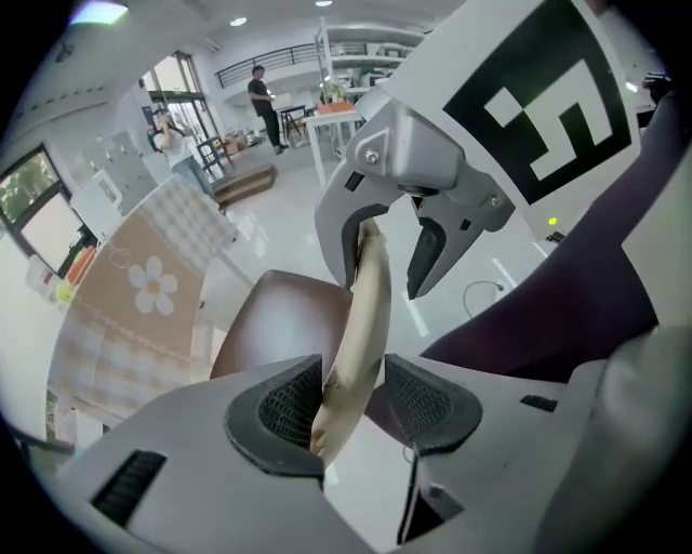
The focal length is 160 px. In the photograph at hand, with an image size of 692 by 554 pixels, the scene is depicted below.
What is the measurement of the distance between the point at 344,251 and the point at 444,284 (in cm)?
94.2

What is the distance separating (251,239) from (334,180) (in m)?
1.561

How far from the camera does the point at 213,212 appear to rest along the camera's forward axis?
0.615m

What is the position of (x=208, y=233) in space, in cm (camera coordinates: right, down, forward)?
(-65.4, -20.7, 60.7)

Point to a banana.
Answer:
(362, 314)

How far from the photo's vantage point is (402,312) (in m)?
0.831

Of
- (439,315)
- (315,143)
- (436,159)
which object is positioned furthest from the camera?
(315,143)

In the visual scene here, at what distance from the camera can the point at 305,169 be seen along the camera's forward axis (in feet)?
7.068

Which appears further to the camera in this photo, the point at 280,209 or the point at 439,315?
the point at 280,209

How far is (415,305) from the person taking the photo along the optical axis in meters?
0.840

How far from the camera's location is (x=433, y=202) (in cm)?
10.2

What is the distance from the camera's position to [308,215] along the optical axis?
1.425 metres

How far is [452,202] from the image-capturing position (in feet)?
0.325

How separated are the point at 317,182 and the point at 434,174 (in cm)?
212.6

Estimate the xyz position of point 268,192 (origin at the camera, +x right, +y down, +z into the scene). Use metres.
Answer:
(-1.063, -1.139, 1.897)

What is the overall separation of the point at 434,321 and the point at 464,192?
833 mm

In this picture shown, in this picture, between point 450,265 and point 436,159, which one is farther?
point 450,265

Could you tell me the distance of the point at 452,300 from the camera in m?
0.823
